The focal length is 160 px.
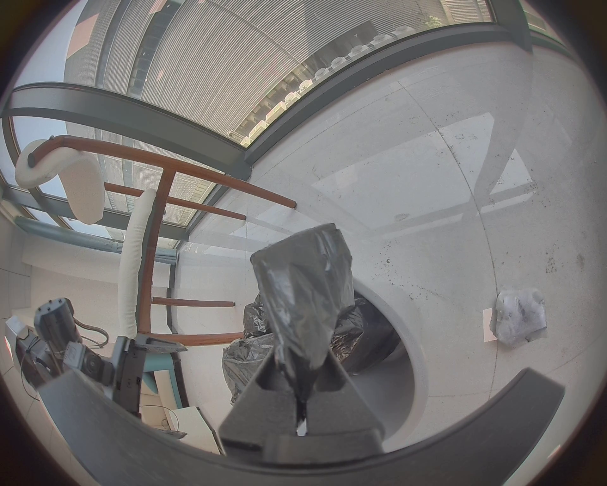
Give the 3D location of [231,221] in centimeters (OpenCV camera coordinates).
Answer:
(-38.8, -12.8, 87.1)

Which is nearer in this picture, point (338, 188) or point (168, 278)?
point (338, 188)

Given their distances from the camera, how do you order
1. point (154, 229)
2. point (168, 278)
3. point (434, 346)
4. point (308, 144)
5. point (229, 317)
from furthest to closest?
1. point (168, 278)
2. point (229, 317)
3. point (308, 144)
4. point (154, 229)
5. point (434, 346)

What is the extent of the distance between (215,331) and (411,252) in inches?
43.01

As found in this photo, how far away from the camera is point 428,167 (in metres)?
0.29

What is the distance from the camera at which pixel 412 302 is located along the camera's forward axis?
0.28m

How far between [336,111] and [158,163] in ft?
1.89

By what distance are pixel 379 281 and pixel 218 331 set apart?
3.083ft

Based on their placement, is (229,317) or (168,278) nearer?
(229,317)

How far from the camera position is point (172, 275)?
2055mm

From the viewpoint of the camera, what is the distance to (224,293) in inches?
32.07

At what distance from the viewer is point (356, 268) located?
382mm

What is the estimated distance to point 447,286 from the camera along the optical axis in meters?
0.24

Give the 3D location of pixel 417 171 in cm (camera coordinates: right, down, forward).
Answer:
(26.8, -16.6, 30.7)

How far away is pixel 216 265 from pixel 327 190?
2.697ft

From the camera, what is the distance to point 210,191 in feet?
3.69

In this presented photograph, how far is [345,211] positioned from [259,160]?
59.1 centimetres

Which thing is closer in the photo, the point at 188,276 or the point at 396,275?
the point at 396,275

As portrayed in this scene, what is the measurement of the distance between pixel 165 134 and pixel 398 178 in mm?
842

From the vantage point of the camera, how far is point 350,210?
1.348 ft

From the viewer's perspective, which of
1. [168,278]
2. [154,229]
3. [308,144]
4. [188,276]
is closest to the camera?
[154,229]

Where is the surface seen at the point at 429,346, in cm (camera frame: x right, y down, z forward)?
(26.0, 20.7, 23.8)

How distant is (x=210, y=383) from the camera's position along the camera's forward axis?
0.91 metres
